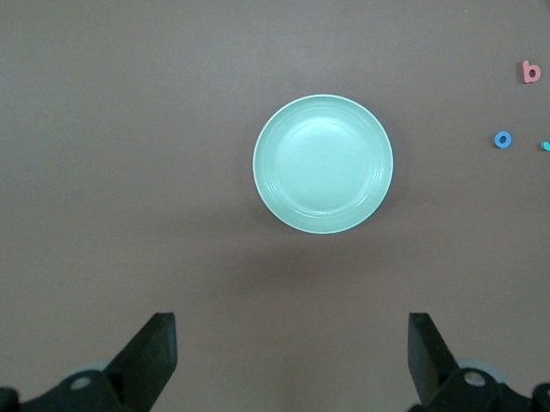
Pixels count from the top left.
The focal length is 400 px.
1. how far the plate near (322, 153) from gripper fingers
420 mm
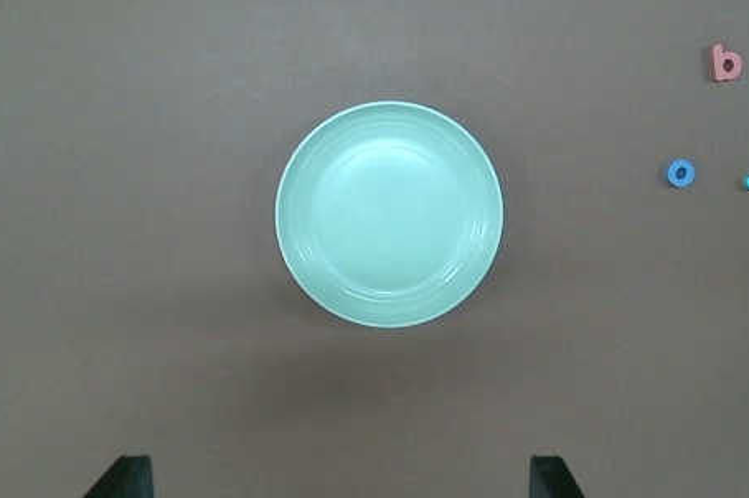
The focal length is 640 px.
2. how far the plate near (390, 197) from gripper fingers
419 mm
